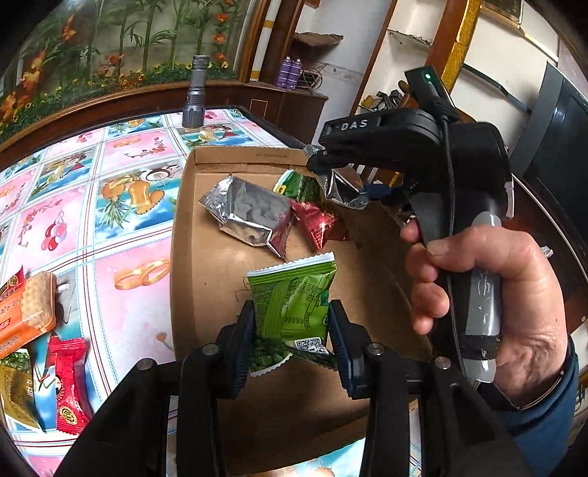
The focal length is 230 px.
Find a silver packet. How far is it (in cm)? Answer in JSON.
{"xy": [254, 214], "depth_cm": 18.8}
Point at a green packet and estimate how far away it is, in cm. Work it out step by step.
Pixel: (290, 294)
Endpoints: (255, 314), (327, 312)
Span in pixels = sqrt((327 - 255)^2 + (314 - 312)^2) = 72 px
True span: about 3.5 cm
Distance = focal length * true span / span in pixels = 230 * 3.5 / 72 = 11.2 cm
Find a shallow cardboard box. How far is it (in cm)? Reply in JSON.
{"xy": [294, 413], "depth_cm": 11.4}
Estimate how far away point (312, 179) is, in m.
0.23
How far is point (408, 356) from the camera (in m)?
0.16
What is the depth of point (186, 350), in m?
0.11
